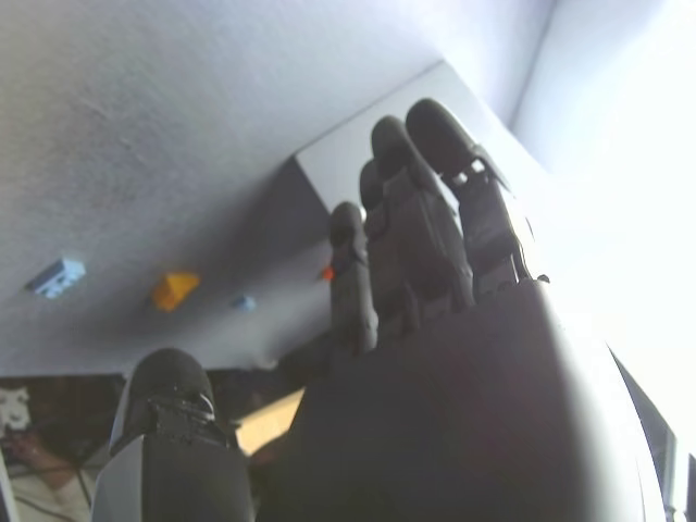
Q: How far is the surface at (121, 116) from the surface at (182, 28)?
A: Close to 59 mm.
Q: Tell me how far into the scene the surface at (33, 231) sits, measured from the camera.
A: The depth is 221 mm.
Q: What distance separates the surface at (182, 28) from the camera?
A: The depth is 169 mm.
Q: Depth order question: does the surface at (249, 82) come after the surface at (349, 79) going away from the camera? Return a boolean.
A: False
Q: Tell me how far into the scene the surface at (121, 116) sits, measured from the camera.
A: Its depth is about 190 mm.
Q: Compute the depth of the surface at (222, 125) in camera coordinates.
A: I'd say 228 mm.
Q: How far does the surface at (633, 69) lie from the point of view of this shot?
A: Somewhere near 273 mm.
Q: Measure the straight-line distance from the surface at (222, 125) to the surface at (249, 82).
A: Somewhere around 34 mm.
